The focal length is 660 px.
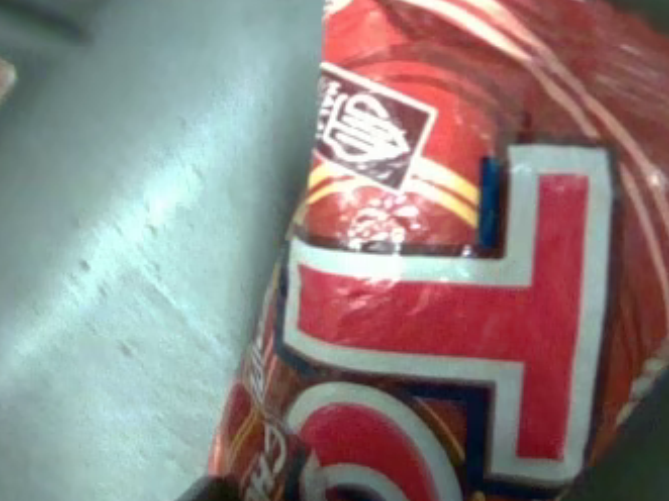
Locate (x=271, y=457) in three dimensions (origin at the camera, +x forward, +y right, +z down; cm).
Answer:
(7.2, -0.7, 2.3)

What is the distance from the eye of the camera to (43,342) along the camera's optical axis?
0.098m

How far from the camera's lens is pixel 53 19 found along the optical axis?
0.070m

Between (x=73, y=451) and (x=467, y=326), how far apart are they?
0.228 ft

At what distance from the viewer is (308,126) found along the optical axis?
85 millimetres

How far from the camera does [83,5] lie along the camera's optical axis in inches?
2.90

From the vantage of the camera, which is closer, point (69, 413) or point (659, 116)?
point (659, 116)

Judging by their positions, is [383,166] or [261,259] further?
[261,259]

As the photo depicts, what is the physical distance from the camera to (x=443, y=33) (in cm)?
6.8

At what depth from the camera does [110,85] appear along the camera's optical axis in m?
0.085

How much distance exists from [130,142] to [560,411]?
0.205 feet

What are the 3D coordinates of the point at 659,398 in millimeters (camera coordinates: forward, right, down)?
(88, 44, 20)

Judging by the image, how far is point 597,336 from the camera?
0.208 ft

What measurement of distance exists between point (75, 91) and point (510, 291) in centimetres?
5.9

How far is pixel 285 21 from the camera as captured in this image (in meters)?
0.083

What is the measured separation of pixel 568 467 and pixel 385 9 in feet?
0.164

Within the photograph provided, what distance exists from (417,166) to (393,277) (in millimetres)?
11

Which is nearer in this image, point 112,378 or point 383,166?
point 383,166

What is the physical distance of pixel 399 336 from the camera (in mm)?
65

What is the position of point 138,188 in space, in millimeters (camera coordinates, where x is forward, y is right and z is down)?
(90, -27, -8)

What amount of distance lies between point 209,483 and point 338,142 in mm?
45
